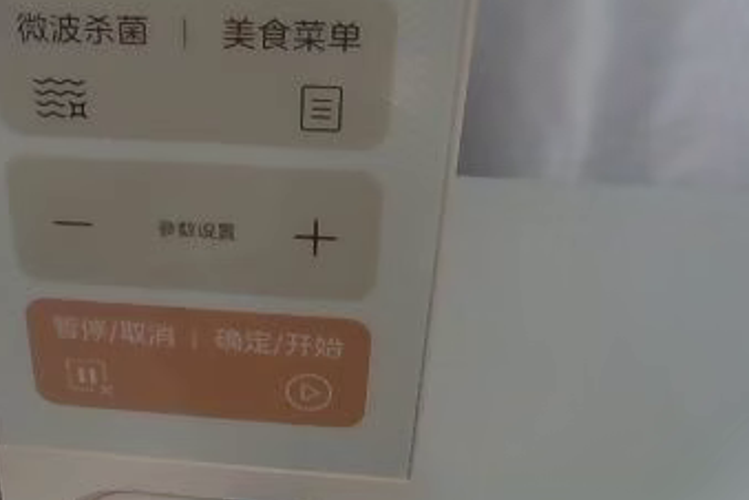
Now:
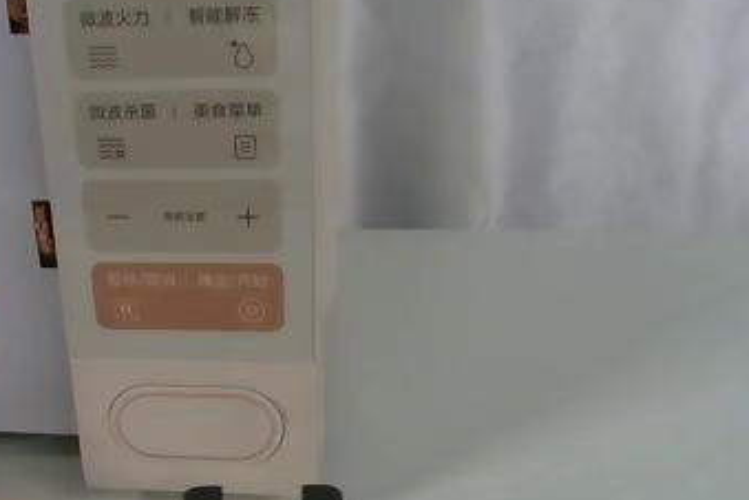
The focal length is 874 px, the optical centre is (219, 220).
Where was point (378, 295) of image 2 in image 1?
[448, 274]
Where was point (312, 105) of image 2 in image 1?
[466, 32]
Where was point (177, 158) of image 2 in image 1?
[188, 123]
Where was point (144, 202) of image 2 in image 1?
[122, 200]
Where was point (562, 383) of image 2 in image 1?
[720, 434]
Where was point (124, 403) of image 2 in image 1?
out of view
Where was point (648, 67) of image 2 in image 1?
out of view
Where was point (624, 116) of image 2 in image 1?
out of view
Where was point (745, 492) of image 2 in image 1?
out of view
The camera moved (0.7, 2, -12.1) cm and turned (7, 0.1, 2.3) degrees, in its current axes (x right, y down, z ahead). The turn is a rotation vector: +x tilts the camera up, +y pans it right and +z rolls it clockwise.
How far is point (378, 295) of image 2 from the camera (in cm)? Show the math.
Match in image 1: (448, 274)
Lens distortion: small
Without the rotation = (448, 274) rotated by (-7, -0.1, -2.3) degrees = (454, 373)
Disparity in y = 373 - 295 = 78 px
Pixels from centre = 373 - 220 = 153 px
Depth = (focal length × move down - pixels from centre × move ahead) / disparity = (874 × 2 - 153 × (-12.1)) / 78 = (1748 - (-1851.3)) / 78 = 3599.3 / 78 = 46.1 cm
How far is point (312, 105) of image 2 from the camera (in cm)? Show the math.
Match in image 1: (466, 32)
Lens distortion: small
Without the rotation = (466, 32) rotated by (-7, -0.1, -2.3) degrees = (454, 132)
Disparity in x = 454 - 312 = 142 px
Pixels from centre = 454 - 219 = 235 px
Depth = (focal length × move right - pixels from centre × move ahead) / disparity = (874 × 0.7 - 235 × (-12.1)) / 142 = (611.8 - (-2843.5)) / 142 = 3455.3 / 142 = 24.3 cm
